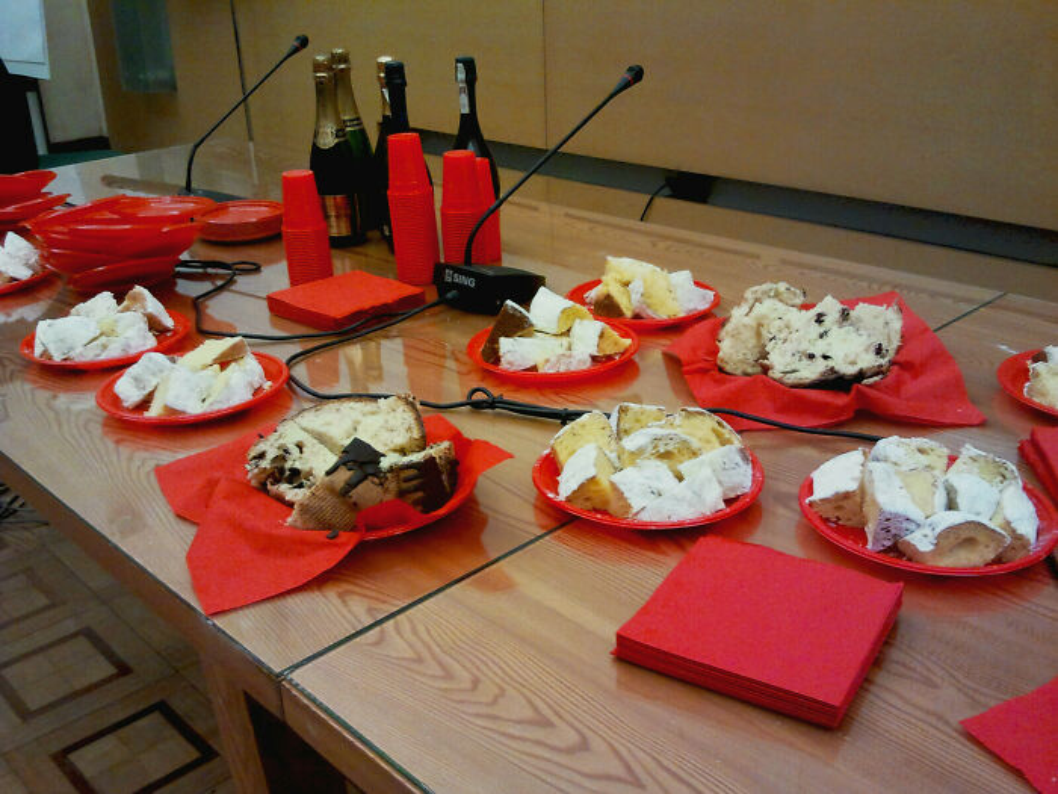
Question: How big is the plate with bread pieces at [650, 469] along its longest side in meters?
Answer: 0.20 m or so.

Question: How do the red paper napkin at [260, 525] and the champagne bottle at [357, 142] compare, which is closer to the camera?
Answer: The red paper napkin is nearer the lens.

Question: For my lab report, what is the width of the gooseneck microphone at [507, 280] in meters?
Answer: Close to 0.11 m.

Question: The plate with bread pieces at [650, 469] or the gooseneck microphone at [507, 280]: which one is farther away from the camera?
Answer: That's the gooseneck microphone.

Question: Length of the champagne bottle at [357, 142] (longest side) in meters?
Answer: Estimated 0.27 m.

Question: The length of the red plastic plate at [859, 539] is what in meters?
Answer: Around 0.20 m long.

